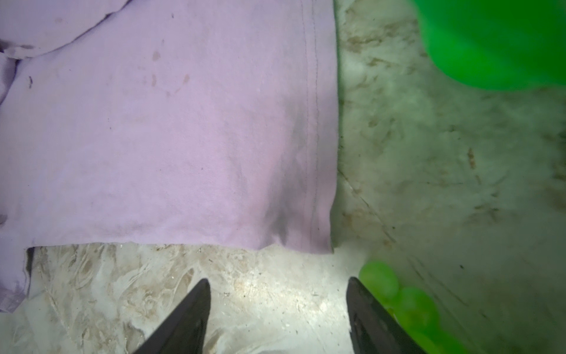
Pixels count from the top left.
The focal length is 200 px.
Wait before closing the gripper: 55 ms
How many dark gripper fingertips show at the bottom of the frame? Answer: There are two dark gripper fingertips.
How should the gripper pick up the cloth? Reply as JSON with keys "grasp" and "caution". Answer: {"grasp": "pinch the loose corner or edge between the fingertips", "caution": "lift slowly so the fabric doesn't slip or snag"}
Determine whether point (95, 297) is positioned farther from the camera than point (508, 162). Write 1 for yes and 0 for no. Answer: 1
is the camera less than 1.8 inches away from the spot at (410, 306)
Write 1 for yes and 0 for no. Answer: 0
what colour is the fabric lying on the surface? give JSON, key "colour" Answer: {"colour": "light purple"}
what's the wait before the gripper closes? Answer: 55 ms
